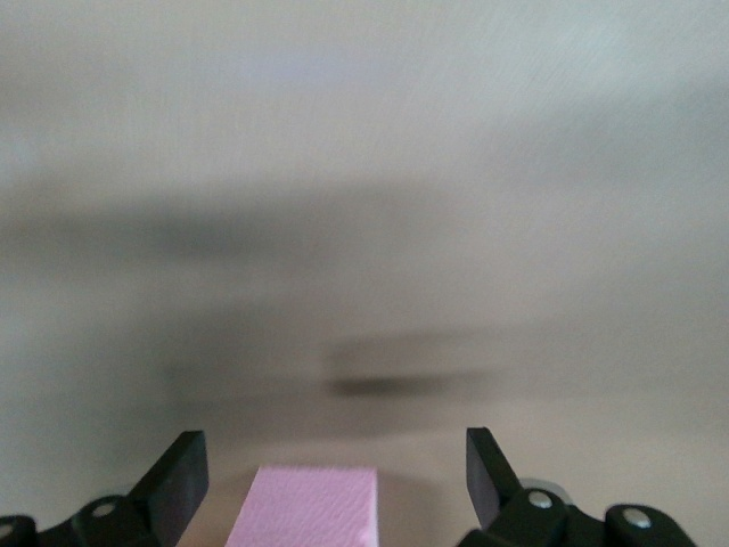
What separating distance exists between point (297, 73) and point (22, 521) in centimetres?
15.8

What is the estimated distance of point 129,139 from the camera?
182 millimetres

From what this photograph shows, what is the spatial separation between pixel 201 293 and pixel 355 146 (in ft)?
0.313

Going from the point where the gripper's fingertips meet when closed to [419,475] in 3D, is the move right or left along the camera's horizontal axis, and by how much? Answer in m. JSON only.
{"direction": "right", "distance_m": 0.037}

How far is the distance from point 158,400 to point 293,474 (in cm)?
7.6

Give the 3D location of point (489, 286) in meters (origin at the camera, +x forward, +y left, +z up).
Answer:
(0.185, -0.051, -0.005)

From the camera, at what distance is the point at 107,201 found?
19.1 centimetres

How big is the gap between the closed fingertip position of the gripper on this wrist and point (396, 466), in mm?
66

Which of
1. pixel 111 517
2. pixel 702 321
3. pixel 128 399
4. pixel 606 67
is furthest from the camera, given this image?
pixel 128 399

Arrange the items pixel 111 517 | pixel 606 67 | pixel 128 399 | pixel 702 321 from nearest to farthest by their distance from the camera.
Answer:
1. pixel 111 517
2. pixel 606 67
3. pixel 702 321
4. pixel 128 399

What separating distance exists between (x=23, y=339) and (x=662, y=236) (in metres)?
0.294

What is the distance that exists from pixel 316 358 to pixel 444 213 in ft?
0.284

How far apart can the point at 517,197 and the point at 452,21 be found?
0.069 meters

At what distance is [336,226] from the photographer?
18.4 centimetres

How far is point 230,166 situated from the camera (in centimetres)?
18.1

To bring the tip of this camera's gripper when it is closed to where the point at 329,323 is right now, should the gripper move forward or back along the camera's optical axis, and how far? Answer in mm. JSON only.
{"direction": "forward", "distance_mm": 33}

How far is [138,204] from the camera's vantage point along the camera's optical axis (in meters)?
0.190

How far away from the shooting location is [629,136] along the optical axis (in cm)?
16.3

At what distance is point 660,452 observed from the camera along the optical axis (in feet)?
0.654

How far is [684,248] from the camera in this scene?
0.566ft

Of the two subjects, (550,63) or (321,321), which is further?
(321,321)

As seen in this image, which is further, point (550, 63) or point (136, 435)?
point (136, 435)

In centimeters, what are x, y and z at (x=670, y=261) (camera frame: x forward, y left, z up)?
(17.4, -12.1, 0.6)

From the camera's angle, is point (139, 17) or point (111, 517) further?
point (139, 17)

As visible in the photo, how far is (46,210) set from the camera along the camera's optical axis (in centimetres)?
19.6

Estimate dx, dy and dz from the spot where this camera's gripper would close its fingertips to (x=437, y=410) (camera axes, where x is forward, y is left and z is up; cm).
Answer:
(4.0, -4.4, -0.3)

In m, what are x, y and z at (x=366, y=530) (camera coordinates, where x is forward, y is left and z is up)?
(0.185, 0.000, -0.108)
